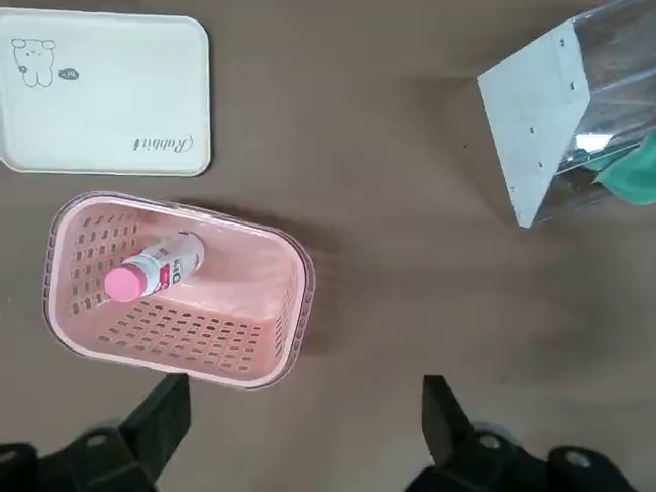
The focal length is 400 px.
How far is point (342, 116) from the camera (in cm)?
59.1
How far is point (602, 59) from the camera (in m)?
0.430
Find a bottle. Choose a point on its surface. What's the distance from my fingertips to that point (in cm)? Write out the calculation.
Where the fingertips would meet: at (308, 380), depth: about 15.6 cm
Bottle: at (154, 269), depth: about 44.3 cm
Ahead = object depth - fingertip depth = 44.3 - 15.6 = 28.7 cm
Right of the fingertips: about -18.8 cm
Down from the fingertips: about -3.1 cm
Total distance = sqrt(ahead^2 + right^2 + down^2) = sqrt(28.7^2 + (-18.8)^2 + (-3.1)^2) = 34.4 cm
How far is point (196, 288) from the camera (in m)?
0.620
